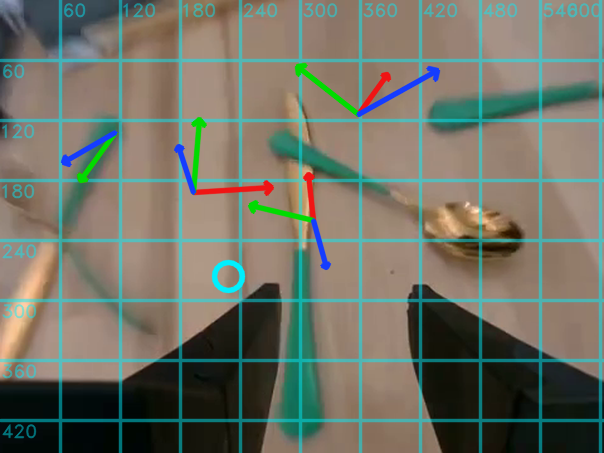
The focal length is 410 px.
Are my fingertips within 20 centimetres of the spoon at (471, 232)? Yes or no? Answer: yes
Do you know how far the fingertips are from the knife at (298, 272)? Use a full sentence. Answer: The Euclidean distance from the gripper fingertips to the knife at (298, 272) is 11.9 centimetres.
